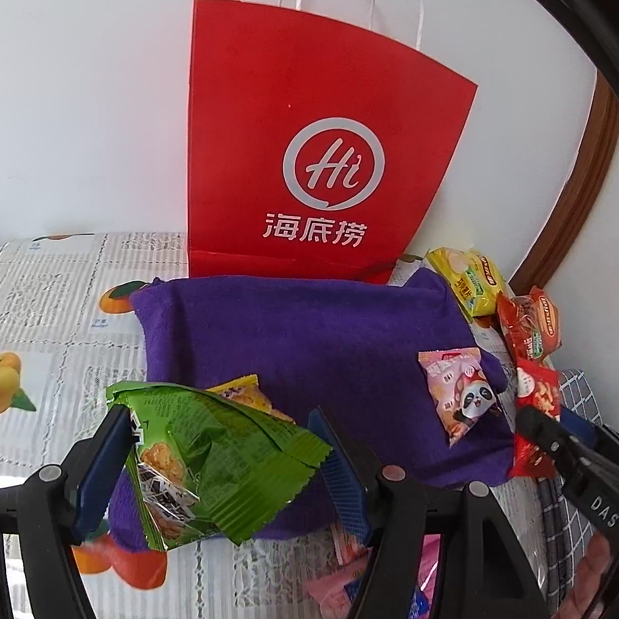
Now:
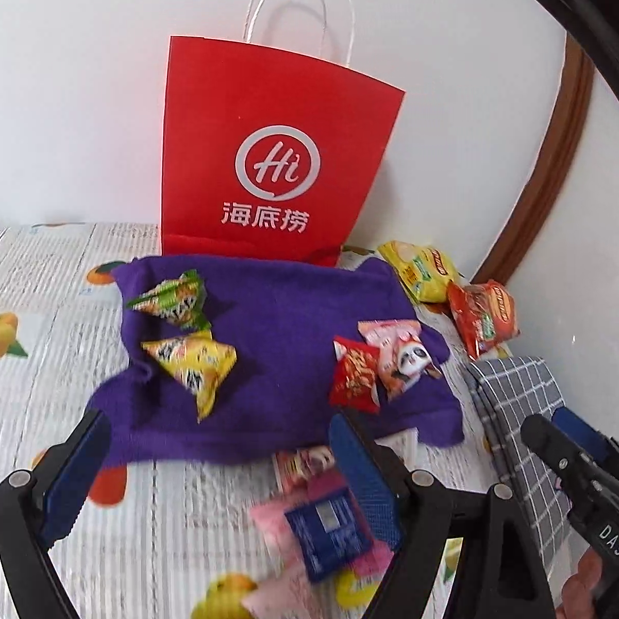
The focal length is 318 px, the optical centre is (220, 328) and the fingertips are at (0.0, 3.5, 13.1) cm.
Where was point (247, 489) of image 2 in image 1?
[302, 561]
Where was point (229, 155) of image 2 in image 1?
[274, 154]
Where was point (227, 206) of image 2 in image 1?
[270, 218]
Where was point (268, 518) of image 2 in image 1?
[326, 591]
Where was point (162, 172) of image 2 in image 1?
[188, 173]
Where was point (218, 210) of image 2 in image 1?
[260, 222]
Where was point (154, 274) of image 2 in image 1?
[183, 304]
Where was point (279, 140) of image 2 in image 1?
[337, 137]
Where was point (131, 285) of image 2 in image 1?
[156, 317]
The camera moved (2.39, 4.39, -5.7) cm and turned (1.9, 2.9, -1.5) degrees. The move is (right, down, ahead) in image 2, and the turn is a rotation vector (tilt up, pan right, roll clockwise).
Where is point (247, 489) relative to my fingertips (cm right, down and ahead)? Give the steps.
In image 1: (302, 561)
Lens distortion: too large to triangulate
Depth by eye ~ 23.1 cm
Right of the camera ~ 2.1 cm
Down from the camera ~ 12.9 cm
Offset = (right, down, depth) - fingertips = (2.1, 12.9, 23.1) - (0.0, 3.5, 13.1) = (2.1, 9.4, 10.0) cm
Would the fingertips close on that exact spot? no
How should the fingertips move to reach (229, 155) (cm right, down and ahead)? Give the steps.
In image 1: (274, 154)
Lens distortion: too large to triangulate
Depth by eye ~ 26.8 cm
Right of the camera ~ 0.8 cm
Down from the camera ~ -16.4 cm
Offset = (right, down, depth) - fingertips = (0.8, -16.4, 26.8) - (0.0, 3.5, 13.1) = (0.8, -19.9, 13.7) cm
Would the fingertips close on that exact spot? no
